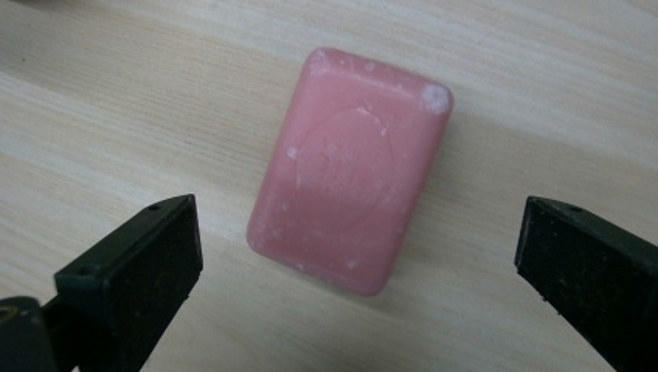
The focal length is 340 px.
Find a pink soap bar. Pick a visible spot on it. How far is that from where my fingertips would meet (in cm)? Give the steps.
Where the fingertips would meet: at (355, 205), depth ≈ 11.2 cm
Pink soap bar: at (368, 112), depth ≈ 11.0 cm
Ahead = object depth − fingertip depth = 11.0 − 11.2 = -0.2 cm
Right of the fingertips ≈ 0.4 cm
Down from the fingertips ≈ -3.0 cm
Straight-line distance = √(ahead² + right² + down²) = √((-0.2)² + 0.4² + (-3.0)²) = 3.0 cm
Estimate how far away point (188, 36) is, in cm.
14.9
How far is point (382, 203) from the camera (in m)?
0.110
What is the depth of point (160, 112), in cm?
15.2
